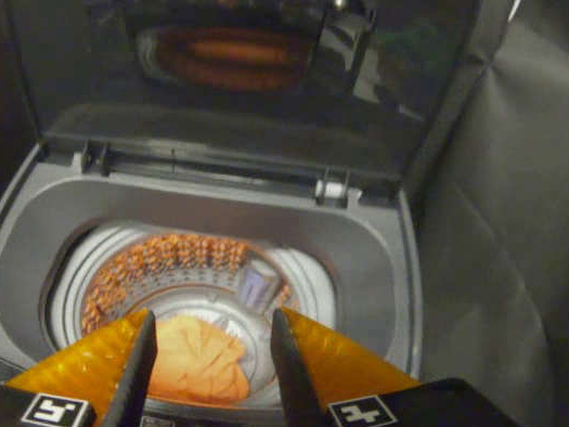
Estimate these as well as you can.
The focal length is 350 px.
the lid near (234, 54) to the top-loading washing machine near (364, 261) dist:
9 in
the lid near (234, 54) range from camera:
9 in
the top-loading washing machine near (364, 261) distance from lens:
12 in
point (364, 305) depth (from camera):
11 in
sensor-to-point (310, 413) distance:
3 in
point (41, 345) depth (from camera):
9 in
